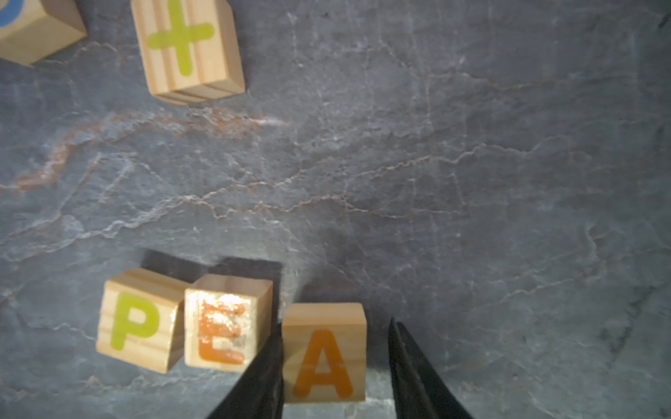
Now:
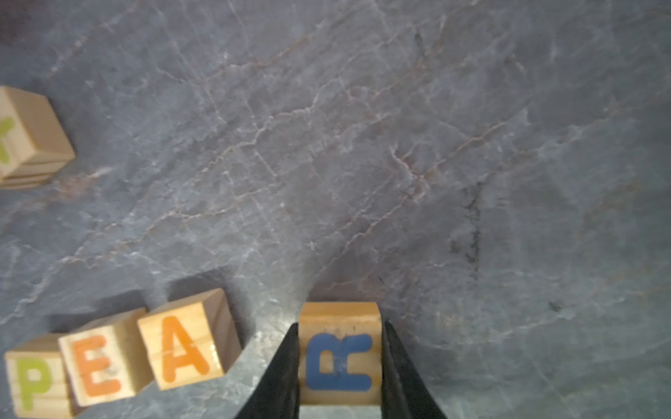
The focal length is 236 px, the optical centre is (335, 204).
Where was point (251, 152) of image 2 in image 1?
[447, 171]
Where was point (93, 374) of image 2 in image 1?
[215, 339]
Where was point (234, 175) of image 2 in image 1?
[420, 186]
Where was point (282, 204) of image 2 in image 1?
[458, 234]
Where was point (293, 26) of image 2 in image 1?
[546, 62]
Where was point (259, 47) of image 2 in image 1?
[502, 68]
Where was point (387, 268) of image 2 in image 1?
[534, 330]
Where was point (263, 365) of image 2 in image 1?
[374, 376]
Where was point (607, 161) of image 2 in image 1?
out of view
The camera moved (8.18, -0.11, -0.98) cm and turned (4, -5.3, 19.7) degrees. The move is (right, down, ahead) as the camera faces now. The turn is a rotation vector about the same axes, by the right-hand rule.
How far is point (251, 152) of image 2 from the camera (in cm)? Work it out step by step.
Match in image 1: (447, 171)
Lens distortion: small
Without the rotation = (447, 171) rotated by (-4, 5.3, -19.7) degrees = (457, 146)
Parallax in x = 457 - 251 = 206 px
Pixels from centre = 457 - 335 = 122 px
Depth = (focal length * move right - pixels from centre * move ahead) / parallax = (236 * 8.18 - 122 * (-0.98)) / 206 = (1930.48 - (-119.56)) / 206 = 2050.04 / 206 = 10.0 cm
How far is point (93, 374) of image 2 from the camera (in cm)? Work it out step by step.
Match in image 1: (215, 339)
Lens distortion: small, but non-square pixels can throw off triangulation
Depth by eye: about 9.9 cm
